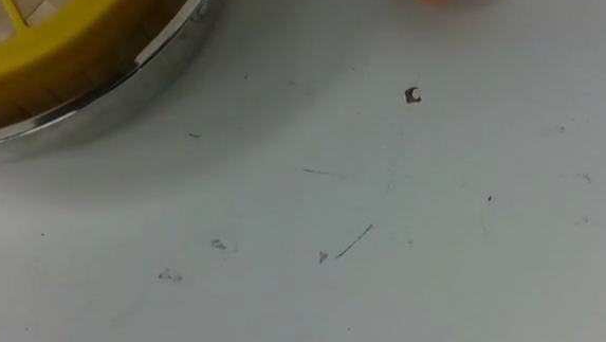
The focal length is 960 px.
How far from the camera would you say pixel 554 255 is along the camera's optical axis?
1.466 feet

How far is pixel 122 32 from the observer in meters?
0.470

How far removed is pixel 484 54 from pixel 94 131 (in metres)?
0.205

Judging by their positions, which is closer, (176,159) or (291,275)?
(291,275)

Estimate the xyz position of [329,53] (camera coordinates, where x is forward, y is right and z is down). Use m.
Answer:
(0.521, 0.014, -0.063)

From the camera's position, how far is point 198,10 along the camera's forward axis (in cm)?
46.4

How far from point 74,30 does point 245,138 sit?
0.102m

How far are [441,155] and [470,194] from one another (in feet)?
0.086

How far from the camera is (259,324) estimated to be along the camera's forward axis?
460mm

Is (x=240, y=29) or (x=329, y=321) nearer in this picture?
(x=329, y=321)

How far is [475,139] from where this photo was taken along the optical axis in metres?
0.482

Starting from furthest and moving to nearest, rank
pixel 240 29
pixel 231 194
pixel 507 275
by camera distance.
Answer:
pixel 240 29 → pixel 231 194 → pixel 507 275

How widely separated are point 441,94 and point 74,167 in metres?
0.197

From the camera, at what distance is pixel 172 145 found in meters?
0.514

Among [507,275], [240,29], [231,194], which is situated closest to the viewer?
[507,275]

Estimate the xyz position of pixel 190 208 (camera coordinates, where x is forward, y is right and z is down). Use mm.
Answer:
(495, -57, 19)

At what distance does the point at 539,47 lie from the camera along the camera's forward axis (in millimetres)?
498

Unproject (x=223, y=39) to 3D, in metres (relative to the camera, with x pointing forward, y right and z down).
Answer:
(0.538, -0.043, -0.072)

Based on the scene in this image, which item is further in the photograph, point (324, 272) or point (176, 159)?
point (176, 159)

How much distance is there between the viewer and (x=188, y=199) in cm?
49.7

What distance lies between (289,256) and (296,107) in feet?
0.278

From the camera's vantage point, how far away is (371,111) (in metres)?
0.500

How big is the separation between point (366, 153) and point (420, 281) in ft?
0.247
